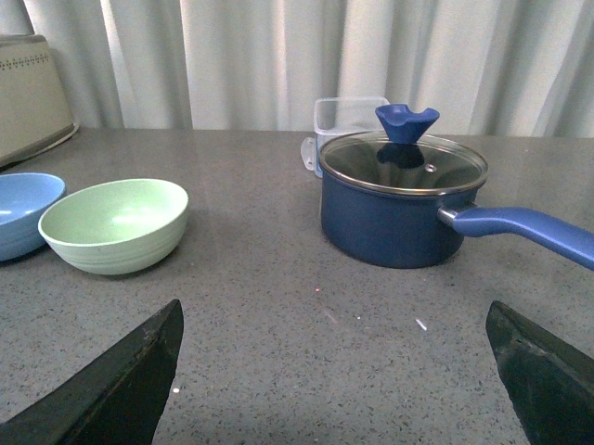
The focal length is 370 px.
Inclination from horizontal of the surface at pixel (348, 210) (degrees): 86
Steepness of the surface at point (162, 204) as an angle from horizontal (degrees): 70
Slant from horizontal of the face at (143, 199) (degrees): 70
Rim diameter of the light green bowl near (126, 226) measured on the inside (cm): 12.7
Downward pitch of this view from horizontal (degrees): 30
